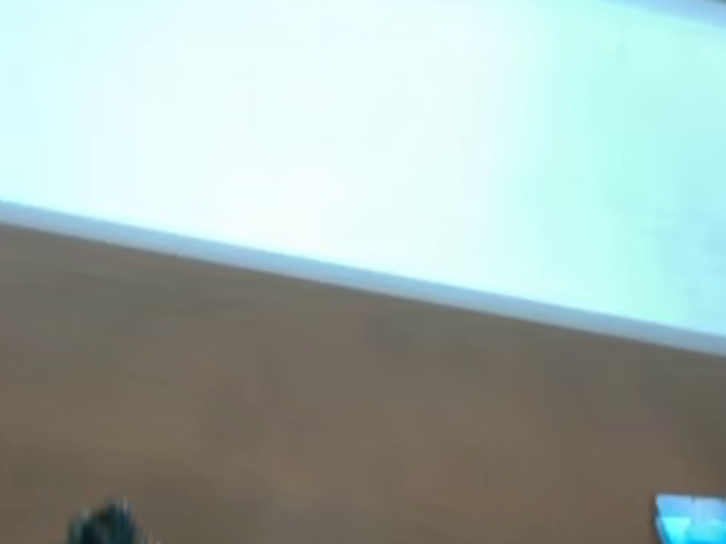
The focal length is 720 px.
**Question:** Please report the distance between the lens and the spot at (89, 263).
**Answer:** about 32 inches

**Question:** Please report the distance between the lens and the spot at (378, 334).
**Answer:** about 30 inches

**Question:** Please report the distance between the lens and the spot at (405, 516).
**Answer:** about 21 inches

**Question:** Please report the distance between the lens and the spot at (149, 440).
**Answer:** about 23 inches

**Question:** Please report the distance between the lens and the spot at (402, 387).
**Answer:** about 27 inches

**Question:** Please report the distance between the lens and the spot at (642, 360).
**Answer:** about 30 inches

